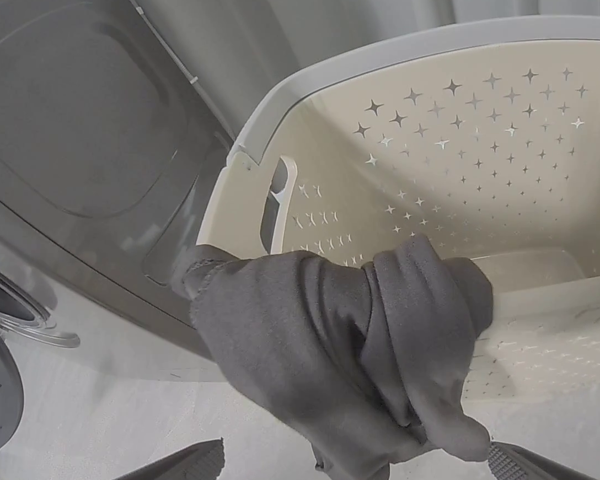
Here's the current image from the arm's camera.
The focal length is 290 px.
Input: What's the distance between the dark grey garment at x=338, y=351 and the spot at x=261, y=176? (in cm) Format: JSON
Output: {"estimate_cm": 16.6}
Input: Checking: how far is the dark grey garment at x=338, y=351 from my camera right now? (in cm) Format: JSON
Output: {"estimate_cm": 8.9}
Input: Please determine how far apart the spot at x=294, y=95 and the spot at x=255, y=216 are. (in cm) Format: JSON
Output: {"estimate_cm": 14.9}
